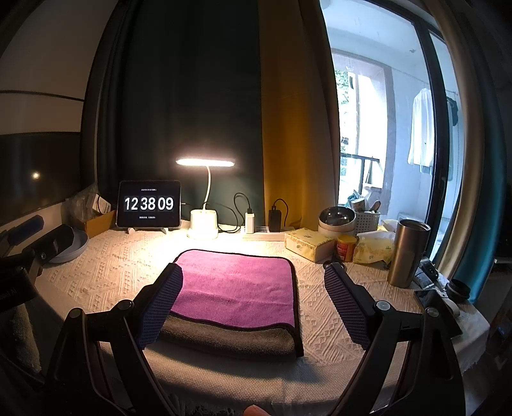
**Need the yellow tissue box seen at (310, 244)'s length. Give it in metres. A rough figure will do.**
approx. 0.15 metres

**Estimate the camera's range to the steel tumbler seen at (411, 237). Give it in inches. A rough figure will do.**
approx. 13 inches

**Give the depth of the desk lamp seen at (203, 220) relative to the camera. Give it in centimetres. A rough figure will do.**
approx. 66 centimetres

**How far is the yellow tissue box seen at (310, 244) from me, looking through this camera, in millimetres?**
approx. 505 millimetres

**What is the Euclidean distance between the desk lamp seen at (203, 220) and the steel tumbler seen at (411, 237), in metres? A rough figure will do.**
approx. 0.61 metres

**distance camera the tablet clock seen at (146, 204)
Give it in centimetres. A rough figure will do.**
approx. 65 centimetres

